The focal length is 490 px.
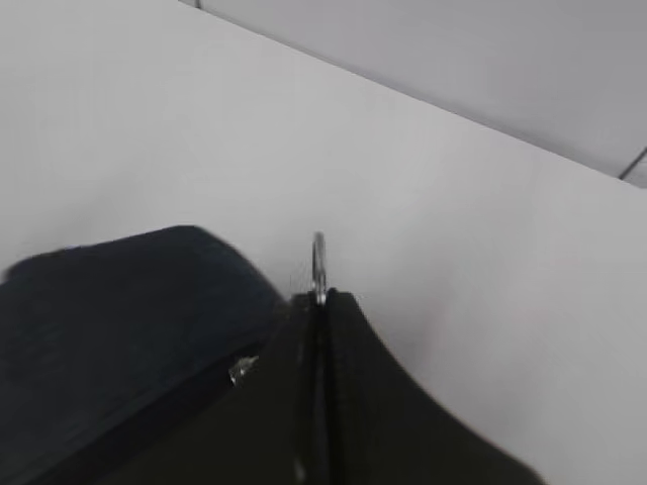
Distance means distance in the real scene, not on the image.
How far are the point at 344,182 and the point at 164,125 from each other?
153 millimetres

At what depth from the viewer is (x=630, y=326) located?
31.9 centimetres

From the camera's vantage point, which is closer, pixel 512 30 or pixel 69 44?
pixel 512 30

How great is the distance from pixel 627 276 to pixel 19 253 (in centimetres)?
41.2

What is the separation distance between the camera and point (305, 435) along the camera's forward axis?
65 millimetres

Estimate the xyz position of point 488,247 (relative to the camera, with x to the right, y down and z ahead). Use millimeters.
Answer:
(113, 16, 345)

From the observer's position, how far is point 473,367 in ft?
1.00

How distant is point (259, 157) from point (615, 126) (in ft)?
0.86

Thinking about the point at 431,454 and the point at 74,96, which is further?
the point at 74,96

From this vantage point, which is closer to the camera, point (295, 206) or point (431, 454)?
point (431, 454)

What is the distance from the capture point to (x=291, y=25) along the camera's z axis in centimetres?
41.9

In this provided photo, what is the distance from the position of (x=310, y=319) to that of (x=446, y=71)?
337 mm

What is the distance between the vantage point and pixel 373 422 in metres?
0.07

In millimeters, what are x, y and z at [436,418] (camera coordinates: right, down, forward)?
(16, 27, 70)

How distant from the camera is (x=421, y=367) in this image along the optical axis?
0.30 m

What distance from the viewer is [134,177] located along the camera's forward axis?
37.3 cm

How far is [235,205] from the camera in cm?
36.0

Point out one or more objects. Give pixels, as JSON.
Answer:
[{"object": "lunch bag", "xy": [112, 314]}]
